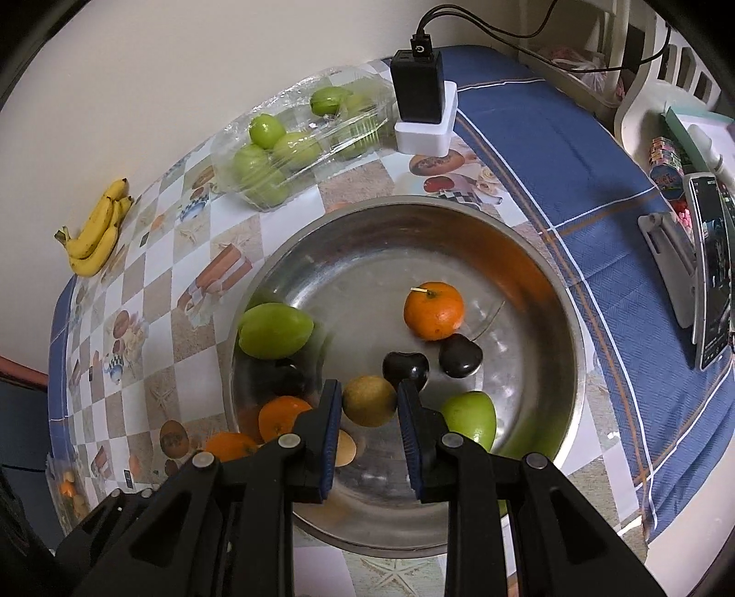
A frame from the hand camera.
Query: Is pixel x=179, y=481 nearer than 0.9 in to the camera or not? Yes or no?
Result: no
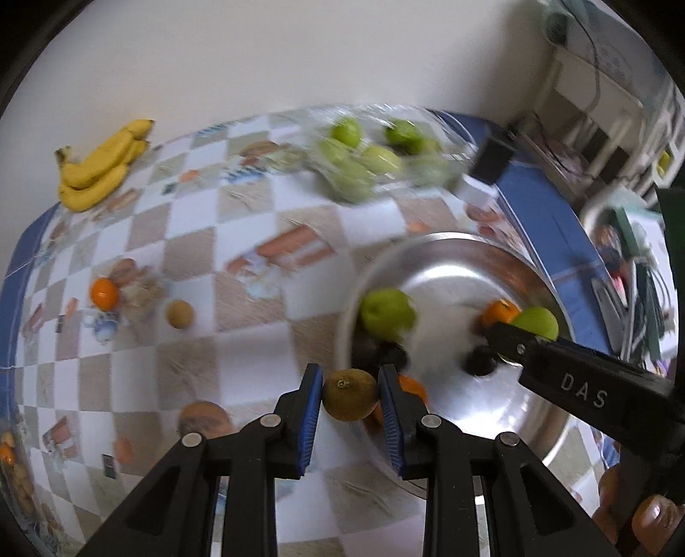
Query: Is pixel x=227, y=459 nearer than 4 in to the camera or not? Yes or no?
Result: yes
